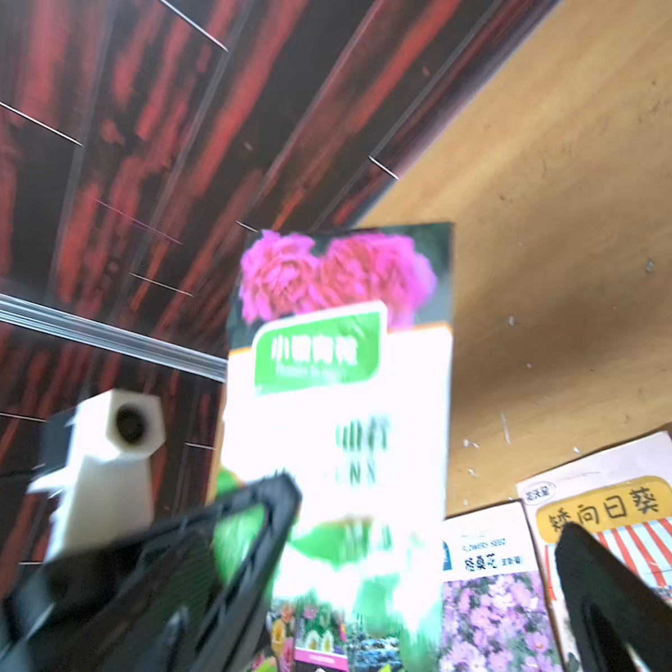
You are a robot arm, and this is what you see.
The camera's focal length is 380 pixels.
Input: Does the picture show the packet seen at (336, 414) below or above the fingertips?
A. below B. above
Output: B
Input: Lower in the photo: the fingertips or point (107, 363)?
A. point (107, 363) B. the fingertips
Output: B
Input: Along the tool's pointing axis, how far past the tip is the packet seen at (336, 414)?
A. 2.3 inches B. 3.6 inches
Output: A
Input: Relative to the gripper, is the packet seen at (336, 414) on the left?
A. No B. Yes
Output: B
